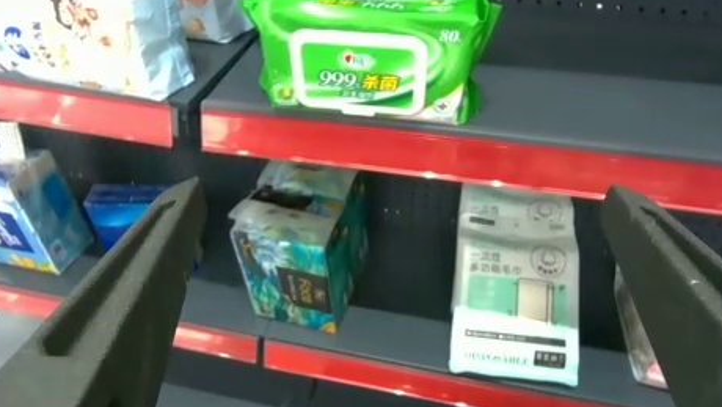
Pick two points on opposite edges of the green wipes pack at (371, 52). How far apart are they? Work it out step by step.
Real size ≈ 17.9 cm
Opposite edges: (262, 48), (479, 56)
Apparent size = √((479 - 262)² + (56 - 48)²) = 217 px
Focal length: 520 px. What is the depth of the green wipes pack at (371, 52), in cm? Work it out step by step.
Depth = focal length · real size / apparent size = 520 · 17.9 / 217 = 42.9 cm
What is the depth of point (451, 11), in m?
0.401
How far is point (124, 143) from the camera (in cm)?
88.3
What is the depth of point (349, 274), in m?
0.756
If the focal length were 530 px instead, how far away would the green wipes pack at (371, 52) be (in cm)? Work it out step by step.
Depth = focal length · real size / apparent size = 530 · 17.9 / 217 = 43.7 cm
